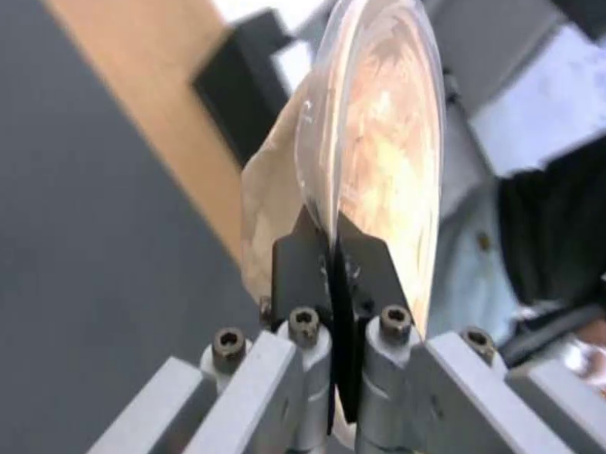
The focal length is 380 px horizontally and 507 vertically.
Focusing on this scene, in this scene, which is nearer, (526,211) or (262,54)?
(262,54)

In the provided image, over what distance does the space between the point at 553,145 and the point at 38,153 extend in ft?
8.694

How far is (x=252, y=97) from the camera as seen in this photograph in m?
0.454

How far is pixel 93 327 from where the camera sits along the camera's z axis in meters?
0.301

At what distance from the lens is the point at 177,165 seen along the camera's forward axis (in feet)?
1.418

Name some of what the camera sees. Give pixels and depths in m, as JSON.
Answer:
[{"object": "bowl", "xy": [374, 145], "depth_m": 0.180}]

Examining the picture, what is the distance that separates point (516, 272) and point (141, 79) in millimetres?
1060

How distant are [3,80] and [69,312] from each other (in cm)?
16.1

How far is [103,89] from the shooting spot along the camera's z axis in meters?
0.384

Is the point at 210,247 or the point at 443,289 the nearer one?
the point at 210,247

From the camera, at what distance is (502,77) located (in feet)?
4.810

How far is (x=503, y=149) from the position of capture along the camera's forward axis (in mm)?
2405

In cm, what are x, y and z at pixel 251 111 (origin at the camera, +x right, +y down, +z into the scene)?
(-6.4, -10.7, 46.0)

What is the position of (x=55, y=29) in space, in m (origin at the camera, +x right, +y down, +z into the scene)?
(-0.246, -0.147, 0.362)

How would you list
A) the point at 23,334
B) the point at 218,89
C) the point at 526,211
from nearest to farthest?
the point at 23,334 < the point at 218,89 < the point at 526,211

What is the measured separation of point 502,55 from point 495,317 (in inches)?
30.79

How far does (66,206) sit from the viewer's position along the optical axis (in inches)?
12.39

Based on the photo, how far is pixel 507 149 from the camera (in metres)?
2.396
